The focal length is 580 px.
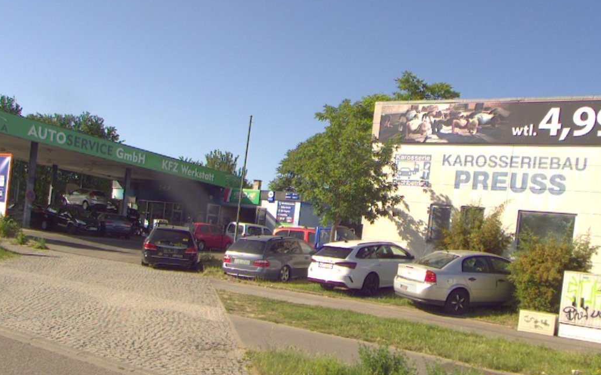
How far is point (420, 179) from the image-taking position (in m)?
20.0

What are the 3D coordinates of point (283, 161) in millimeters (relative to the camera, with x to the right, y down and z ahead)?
(-1416, -2032, 49822)

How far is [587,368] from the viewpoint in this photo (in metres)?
8.88

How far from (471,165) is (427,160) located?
5.02 feet

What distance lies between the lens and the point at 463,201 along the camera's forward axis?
750 inches

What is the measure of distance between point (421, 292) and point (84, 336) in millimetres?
8047

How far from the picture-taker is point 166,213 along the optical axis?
4713cm

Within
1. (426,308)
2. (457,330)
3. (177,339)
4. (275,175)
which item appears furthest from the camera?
(275,175)

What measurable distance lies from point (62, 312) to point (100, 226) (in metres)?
24.5

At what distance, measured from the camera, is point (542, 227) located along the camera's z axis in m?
20.8

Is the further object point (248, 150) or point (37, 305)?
point (248, 150)

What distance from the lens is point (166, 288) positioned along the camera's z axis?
553 inches

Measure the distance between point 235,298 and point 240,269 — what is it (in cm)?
355

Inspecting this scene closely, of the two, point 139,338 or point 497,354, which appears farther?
point 497,354

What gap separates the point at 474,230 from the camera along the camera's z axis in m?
16.7

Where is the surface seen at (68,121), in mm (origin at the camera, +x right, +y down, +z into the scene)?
(-25626, -6784, 65964)

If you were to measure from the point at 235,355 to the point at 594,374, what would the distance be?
5218 mm

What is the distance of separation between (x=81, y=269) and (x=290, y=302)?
6.86 m

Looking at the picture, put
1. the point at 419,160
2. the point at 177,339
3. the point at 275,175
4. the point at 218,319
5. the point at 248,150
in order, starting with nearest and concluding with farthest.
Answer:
the point at 177,339 → the point at 218,319 → the point at 419,160 → the point at 248,150 → the point at 275,175

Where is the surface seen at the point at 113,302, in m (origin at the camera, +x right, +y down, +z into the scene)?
(-3.67, 2.19, 11.28)

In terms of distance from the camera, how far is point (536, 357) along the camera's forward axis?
935cm

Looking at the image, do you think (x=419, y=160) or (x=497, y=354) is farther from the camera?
(x=419, y=160)

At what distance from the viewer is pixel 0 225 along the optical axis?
2464 cm
